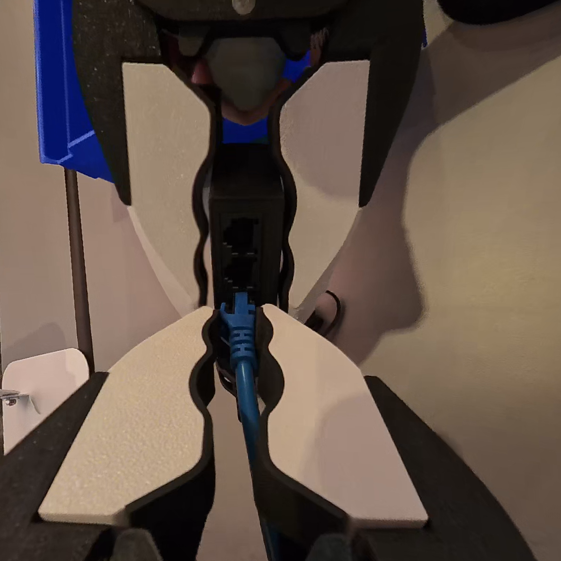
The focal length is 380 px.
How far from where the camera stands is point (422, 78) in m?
0.314

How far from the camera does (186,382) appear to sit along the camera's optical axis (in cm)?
8.7

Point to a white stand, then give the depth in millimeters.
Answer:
(39, 392), 415 millimeters

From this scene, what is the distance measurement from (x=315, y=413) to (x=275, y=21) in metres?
0.105

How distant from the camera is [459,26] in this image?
31.2 centimetres

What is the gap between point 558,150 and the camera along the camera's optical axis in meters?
0.270

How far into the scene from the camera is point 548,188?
0.268 meters

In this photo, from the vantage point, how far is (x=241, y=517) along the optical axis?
296 mm

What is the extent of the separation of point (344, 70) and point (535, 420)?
232 millimetres

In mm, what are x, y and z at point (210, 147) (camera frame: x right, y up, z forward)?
(-23, 40, 125)

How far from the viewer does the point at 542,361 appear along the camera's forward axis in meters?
0.247

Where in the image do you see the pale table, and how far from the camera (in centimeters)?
[521, 323], 25.6 centimeters

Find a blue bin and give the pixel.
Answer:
(59, 67)

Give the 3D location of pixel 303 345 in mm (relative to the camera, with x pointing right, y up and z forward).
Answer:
(5, -19, 106)

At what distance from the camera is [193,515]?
66 millimetres

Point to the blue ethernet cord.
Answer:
(245, 377)

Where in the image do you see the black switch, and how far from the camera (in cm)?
[245,224], 12.6 cm

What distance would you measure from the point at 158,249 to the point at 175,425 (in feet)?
0.245
